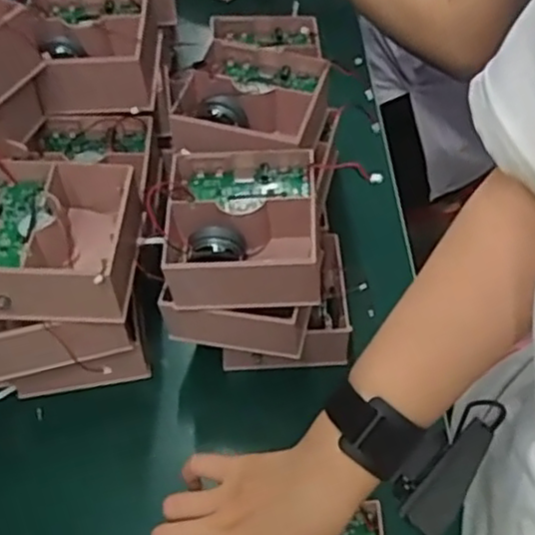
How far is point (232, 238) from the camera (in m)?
0.47
